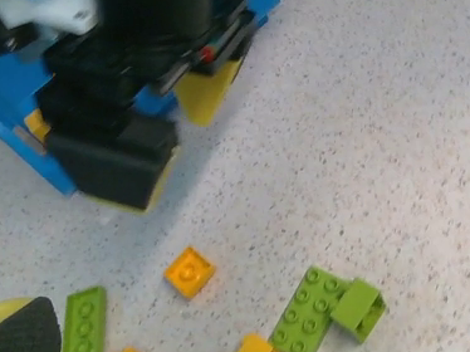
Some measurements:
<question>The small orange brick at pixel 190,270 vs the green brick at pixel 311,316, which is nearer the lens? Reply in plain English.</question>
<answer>The green brick is closer to the camera.</answer>
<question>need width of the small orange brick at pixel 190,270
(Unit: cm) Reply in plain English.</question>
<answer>Best guess: 3.4cm.</answer>
